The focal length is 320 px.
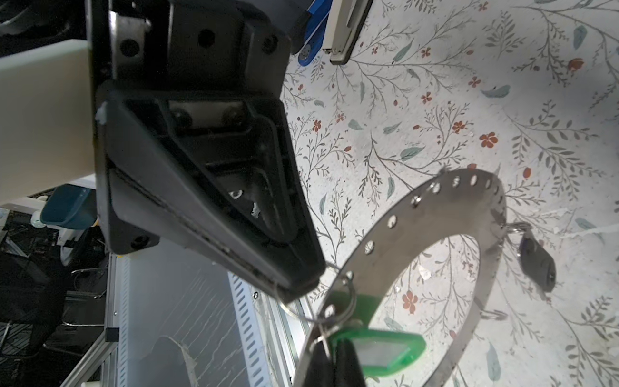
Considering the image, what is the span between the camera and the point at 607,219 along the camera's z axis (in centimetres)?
22.4

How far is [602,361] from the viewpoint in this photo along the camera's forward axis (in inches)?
8.23

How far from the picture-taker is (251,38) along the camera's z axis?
4.91 inches

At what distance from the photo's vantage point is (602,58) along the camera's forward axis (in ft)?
0.82

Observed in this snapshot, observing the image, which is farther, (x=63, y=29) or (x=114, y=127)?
(x=63, y=29)

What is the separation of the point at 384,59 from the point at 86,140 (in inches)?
15.28

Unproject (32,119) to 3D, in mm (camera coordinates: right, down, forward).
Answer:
(-90, -23, 112)

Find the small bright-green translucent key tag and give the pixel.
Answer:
(382, 352)

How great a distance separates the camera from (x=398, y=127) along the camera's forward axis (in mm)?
382

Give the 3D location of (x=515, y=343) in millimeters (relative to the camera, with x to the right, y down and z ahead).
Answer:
(164, 111, 246)

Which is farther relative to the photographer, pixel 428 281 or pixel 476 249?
pixel 428 281

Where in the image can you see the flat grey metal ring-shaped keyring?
(465,201)

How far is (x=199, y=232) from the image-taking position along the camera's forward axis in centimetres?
10.6

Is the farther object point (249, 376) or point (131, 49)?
point (249, 376)

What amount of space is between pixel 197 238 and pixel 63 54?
73mm

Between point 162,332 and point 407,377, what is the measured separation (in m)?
0.49

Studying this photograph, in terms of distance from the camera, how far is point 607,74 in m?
0.24

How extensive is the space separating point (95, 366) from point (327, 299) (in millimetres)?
893

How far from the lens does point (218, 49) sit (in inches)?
4.91
